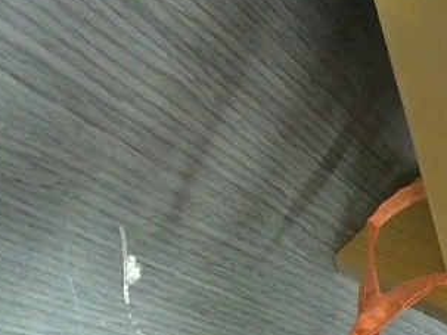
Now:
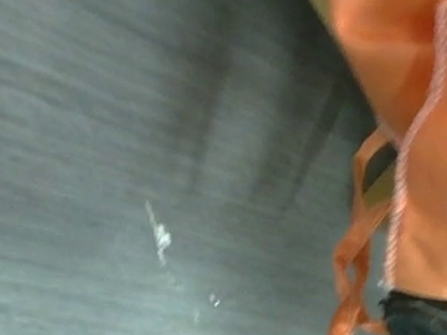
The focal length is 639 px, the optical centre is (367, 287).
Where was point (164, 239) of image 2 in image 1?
[133, 273]
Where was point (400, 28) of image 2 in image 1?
out of view
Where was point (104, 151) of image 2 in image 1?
[83, 157]
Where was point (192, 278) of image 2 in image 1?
[156, 321]
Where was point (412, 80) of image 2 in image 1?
out of view
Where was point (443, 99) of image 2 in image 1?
out of view
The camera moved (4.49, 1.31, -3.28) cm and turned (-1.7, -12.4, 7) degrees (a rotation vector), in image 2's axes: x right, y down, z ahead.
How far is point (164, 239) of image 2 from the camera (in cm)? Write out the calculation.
Match in image 1: (133, 273)
Lens distortion: small
Corrected for the turn = (133, 273) rotated by (1.7, 12.4, -7) degrees = (279, 274)
Parallax in x = 279 - 164 = 115 px
Pixels from centre = 279 - 367 = -88 px
Depth = (focal length * move right - pixels from centre * move ahead) / parallax = (639 * 4.49 - (-88) * (-3.28)) / 115 = (2869.11 - 288.64) / 115 = 2580.47 / 115 = 22.4 cm
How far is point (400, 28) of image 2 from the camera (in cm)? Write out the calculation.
Match in image 1: out of view, so can't triangulate
Estimated depth ≈ 14.5 cm
